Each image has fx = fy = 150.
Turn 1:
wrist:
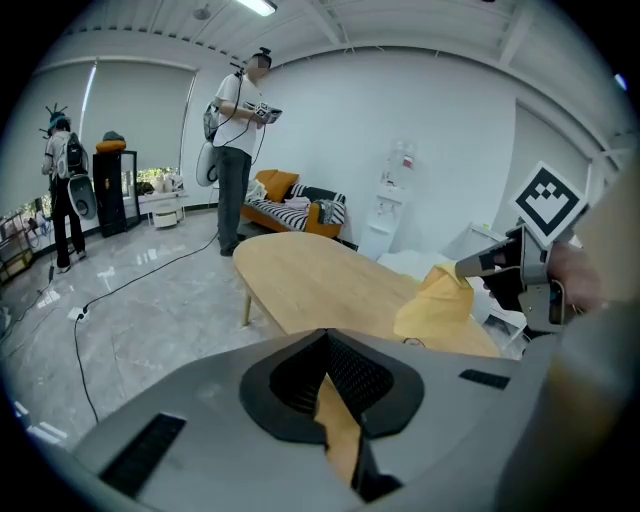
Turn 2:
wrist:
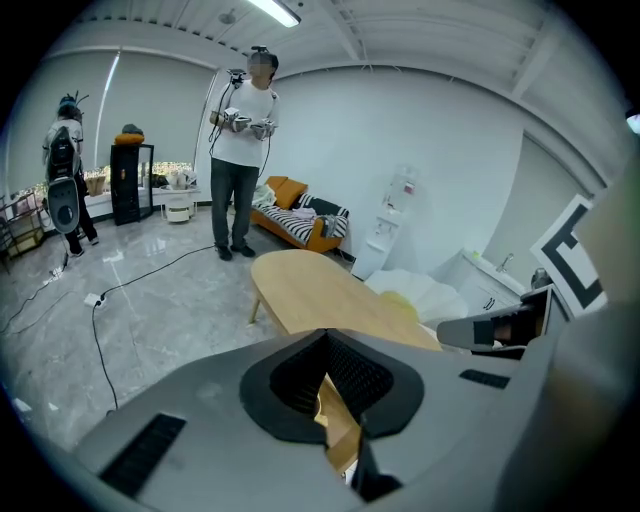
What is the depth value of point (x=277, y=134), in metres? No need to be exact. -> Approx. 2.1 m
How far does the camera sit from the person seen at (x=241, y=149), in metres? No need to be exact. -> Approx. 1.0 m
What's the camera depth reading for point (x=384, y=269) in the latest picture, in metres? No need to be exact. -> Approx. 1.8 m
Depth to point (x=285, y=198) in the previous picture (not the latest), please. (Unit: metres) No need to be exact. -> Approx. 1.9 m
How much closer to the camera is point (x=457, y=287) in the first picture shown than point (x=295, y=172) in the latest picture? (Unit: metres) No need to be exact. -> 1.9 m
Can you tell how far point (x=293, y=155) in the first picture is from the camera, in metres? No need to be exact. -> Approx. 1.8 m
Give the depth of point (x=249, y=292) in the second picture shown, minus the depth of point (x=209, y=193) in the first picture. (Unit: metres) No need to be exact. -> -1.1 m
